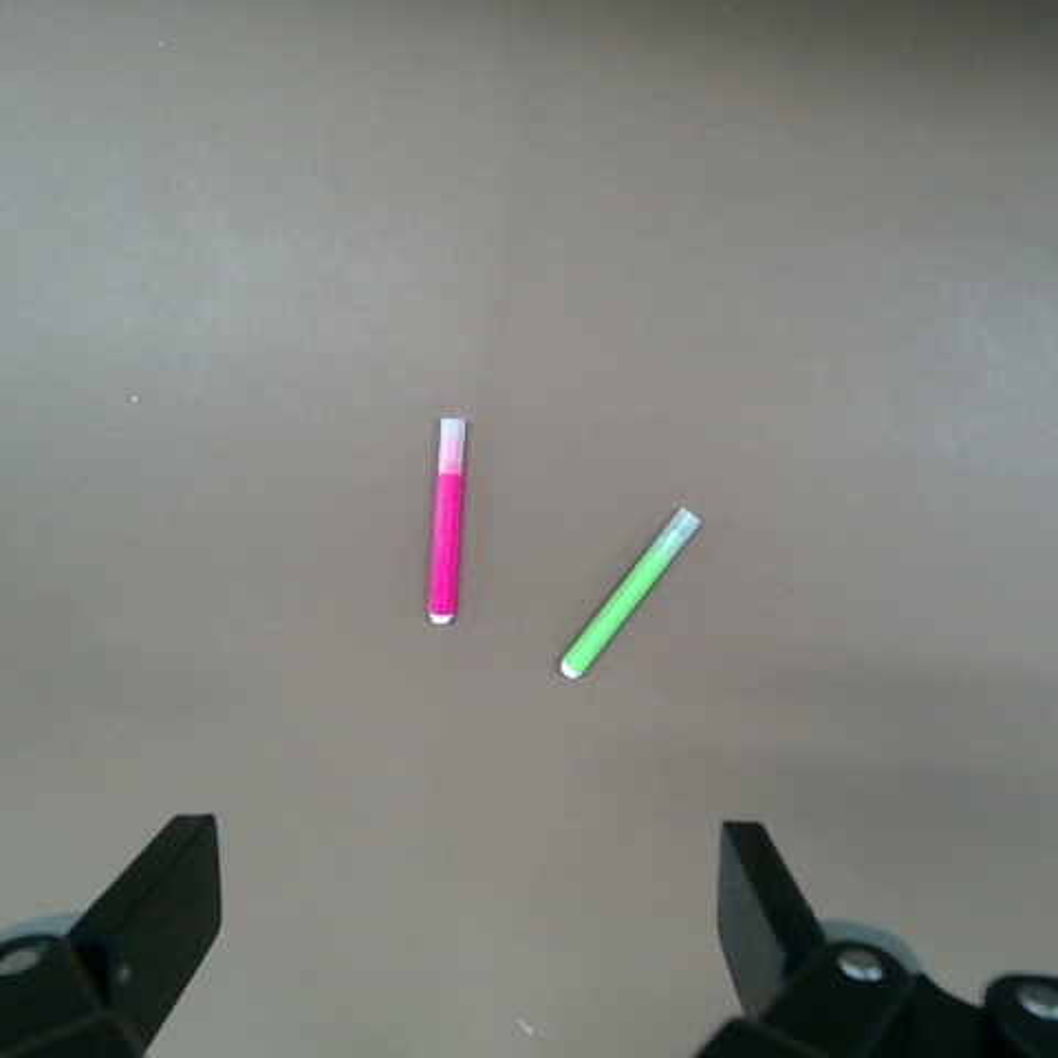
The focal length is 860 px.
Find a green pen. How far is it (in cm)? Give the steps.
Position in the image: (677, 530)
Endpoints: (565, 676), (691, 513)
Size in pixels = √((691 − 565)² + (676 − 513)²) = 206 px
Physical size ≈ 13.3 cm
Distance from the camera = focal length × physical size ÷ size in pixels = 860 × 13.3 ÷ 206 = 55.5 cm
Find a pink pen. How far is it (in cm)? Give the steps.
Position in the image: (444, 589)
Endpoints: (441, 623), (451, 420)
Size in pixels = √((451 − 441)² + (623 − 420)²) = 203 px
Physical size ≈ 13.1 cm
Distance from the camera = focal length × physical size ÷ size in pixels = 860 × 13.1 ÷ 203 = 55.5 cm
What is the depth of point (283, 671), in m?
0.575
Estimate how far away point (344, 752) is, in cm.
58.1
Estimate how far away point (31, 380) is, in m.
0.560
